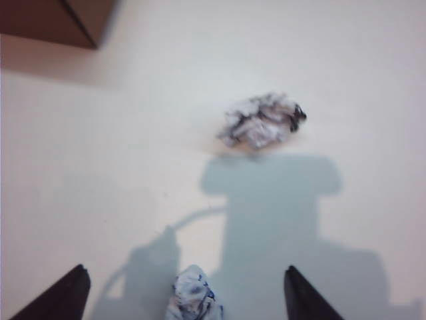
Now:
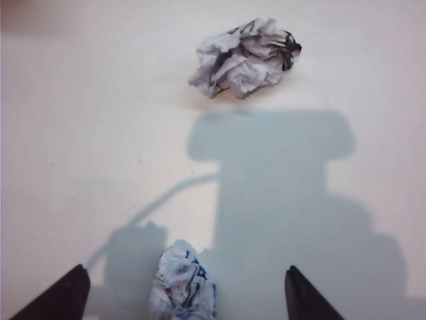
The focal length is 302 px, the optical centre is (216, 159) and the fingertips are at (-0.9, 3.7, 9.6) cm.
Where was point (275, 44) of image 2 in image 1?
[286, 113]
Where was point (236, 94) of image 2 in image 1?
[251, 146]
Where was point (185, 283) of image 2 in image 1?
[198, 302]
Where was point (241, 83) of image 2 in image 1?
[257, 139]
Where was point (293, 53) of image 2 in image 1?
[299, 119]
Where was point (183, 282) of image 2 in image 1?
[196, 301]
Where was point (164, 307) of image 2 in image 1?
out of view
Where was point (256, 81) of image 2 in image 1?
[269, 139]
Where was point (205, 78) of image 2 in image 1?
[228, 133]
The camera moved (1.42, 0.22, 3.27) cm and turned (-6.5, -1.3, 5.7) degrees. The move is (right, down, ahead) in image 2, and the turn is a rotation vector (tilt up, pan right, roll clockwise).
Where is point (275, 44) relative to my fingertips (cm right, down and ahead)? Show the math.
Same point in image 1: (286, 113)
Lens distortion: small
With the camera's turn undone = (286, 113) rotated by (6.5, 1.3, -5.7) degrees = (288, 69)
Shift in y = 69 - 44 = 25 px
Pixels from centre = 69 - 159 = -90 px
Depth = (focal length * move down - pixels from centre * move ahead) / shift = (302 * 0.22 - (-90) * 3.27) / 25 = (66.44 - (-294.3)) / 25 = 360.74 / 25 = 14.4 cm
Right of the camera = (x - centre x) * depth / focal length = (275 - 216) * 14.4 / 302 = 2.8 cm
Down from the camera = (y - centre y) * depth / focal length = (44 - 159) * 14.4 / 302 = -5.5 cm
Offset = (right, down, depth) - fingertips = (2.8, -5.5, 14.4) - (-0.9, 3.7, 9.6) = (3.7, -9.2, 4.8) cm
Between the fingers? no
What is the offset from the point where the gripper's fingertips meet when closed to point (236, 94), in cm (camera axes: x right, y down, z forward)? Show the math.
Same point in image 1: (251, 146)
Lens distortion: small
With the camera's turn undone = (251, 146) rotated by (6.5, 1.3, -5.7) degrees = (255, 107)
Shift in x = 255 - 236 = 19 px
Pixels from centre = 255 - 216 = 39 px
Depth = (focal length * move right - pixels from centre * move ahead) / shift = (302 * 1.42 - 39 * 3.27) / 19 = (428.84 - 127.53) / 19 = 301.31 / 19 = 15.9 cm
Right of the camera = (x - centre x) * depth / focal length = (236 - 216) * 15.9 / 302 = 1.1 cm
Down from the camera = (y - centre y) * depth / focal length = (94 - 159) * 15.9 / 302 = -3.4 cm
Offset = (right, down, depth) - fingertips = (1.1, -3.4, 15.9) - (-0.9, 3.7, 9.6) = (2.0, -7.1, 6.3) cm
Between the fingers? no
